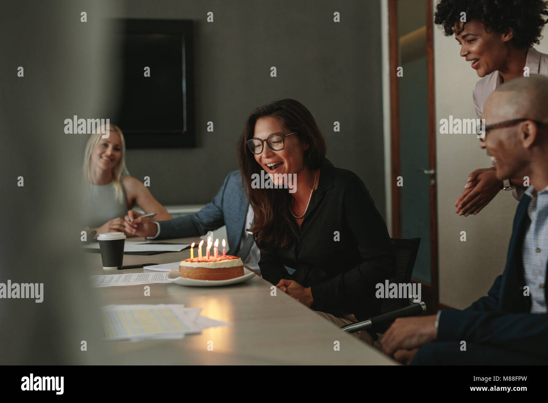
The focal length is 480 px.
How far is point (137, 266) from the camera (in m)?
1.767
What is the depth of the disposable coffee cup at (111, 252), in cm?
170.4
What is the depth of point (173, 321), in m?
1.003
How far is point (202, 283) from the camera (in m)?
1.376
